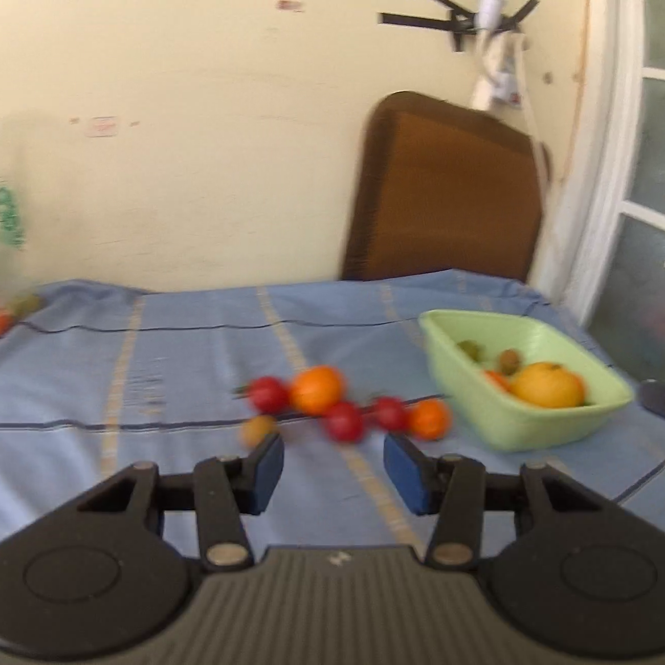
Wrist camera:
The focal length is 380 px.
**Question:** If something struck the light green basket near (507, 423) on its right as seen in the photo, would the light green basket near (507, 423) move toward the edge or the middle of the frame?
**Answer:** The middle.

**Question:** Would the light green basket near (507, 423) have to move leftward in the picture to reach its centre?
**Answer:** Yes.

